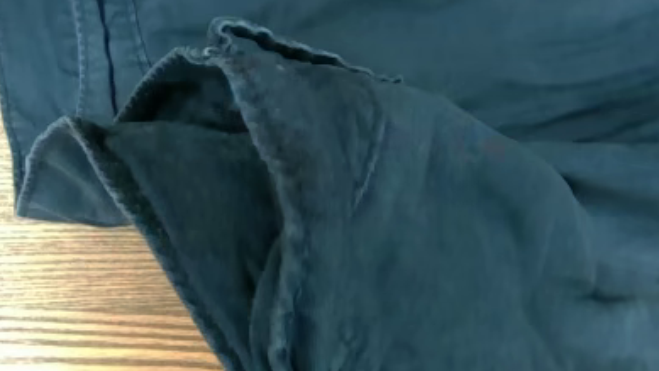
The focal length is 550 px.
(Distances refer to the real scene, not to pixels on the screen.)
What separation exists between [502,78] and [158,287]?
183mm

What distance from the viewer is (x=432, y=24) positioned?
0.259 meters

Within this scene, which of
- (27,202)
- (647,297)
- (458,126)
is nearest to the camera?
(27,202)

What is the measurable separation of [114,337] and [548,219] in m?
0.199

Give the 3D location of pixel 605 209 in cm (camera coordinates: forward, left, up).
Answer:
(27.8, -13.2, -1.2)

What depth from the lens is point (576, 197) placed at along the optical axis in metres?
0.272

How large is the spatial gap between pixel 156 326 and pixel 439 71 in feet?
0.559

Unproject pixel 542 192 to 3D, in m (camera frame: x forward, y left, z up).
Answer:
(0.256, -0.095, -0.003)

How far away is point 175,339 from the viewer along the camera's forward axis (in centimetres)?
23.3

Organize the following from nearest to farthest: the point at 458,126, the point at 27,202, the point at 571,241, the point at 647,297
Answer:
1. the point at 27,202
2. the point at 458,126
3. the point at 571,241
4. the point at 647,297

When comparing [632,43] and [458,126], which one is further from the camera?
[632,43]

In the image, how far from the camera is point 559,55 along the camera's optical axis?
0.888ft

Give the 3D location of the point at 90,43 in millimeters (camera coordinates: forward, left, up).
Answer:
(217, 98, 58)

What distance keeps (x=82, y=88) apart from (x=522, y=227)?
19.9 centimetres

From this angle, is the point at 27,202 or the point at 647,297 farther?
the point at 647,297

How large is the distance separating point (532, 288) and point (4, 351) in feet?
0.766

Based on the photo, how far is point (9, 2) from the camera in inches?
8.27

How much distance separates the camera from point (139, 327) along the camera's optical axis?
22.8 centimetres

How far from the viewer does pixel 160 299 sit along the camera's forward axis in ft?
0.756

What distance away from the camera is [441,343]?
23.7 cm

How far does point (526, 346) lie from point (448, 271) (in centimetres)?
6.1

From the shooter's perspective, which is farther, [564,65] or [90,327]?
[564,65]

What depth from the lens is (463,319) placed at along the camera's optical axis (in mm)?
243
